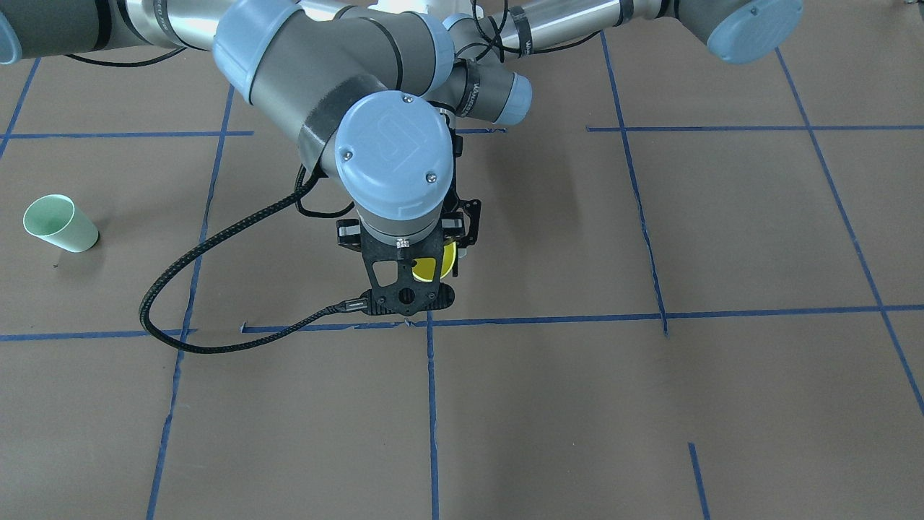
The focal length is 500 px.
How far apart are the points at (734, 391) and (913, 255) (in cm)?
46.5
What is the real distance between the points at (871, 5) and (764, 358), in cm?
98.8
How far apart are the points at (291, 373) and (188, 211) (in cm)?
36.6
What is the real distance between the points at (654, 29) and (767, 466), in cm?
92.5
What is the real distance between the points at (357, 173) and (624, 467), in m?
0.654
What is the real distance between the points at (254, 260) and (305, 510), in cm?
41.6
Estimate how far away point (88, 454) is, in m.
0.732
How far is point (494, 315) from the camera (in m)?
0.843
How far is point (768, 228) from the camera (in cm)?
93.4
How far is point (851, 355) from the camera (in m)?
0.845
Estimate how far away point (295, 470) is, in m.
0.733
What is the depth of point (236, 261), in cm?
86.2
